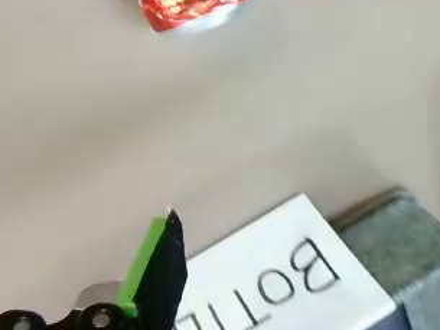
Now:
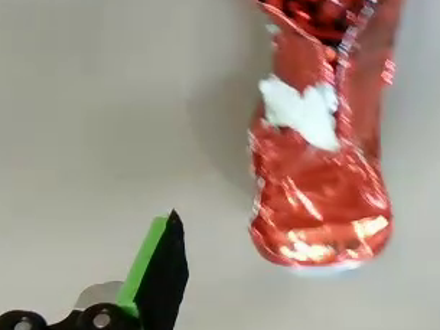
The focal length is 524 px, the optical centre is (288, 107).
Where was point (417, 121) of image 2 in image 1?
out of view
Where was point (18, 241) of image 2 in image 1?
out of view
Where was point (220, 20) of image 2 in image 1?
out of view
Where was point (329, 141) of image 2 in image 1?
out of view
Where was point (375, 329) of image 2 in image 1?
[297, 122]
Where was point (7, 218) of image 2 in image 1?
out of view
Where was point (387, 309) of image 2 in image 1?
[299, 98]
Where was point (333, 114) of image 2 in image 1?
out of view
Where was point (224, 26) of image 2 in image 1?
out of view
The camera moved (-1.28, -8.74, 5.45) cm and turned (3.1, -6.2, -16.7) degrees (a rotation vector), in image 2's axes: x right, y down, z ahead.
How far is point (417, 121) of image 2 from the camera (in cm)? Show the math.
In image 1: out of view, so can't triangulate
Depth by eye ≈ 22.0 cm
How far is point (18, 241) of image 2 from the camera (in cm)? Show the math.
In image 1: out of view, so can't triangulate
Depth by eye ≈ 19.9 cm
